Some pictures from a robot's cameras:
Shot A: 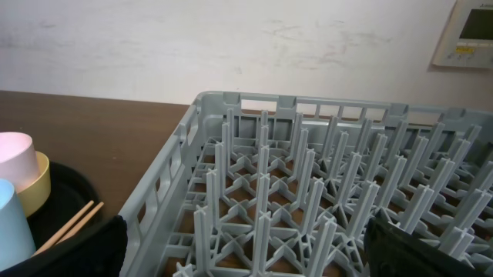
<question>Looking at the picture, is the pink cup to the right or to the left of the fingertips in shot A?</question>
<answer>left</answer>
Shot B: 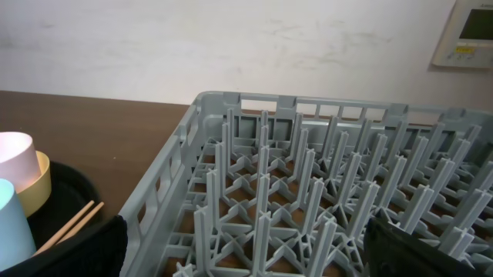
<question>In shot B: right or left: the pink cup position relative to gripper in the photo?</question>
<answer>left</answer>
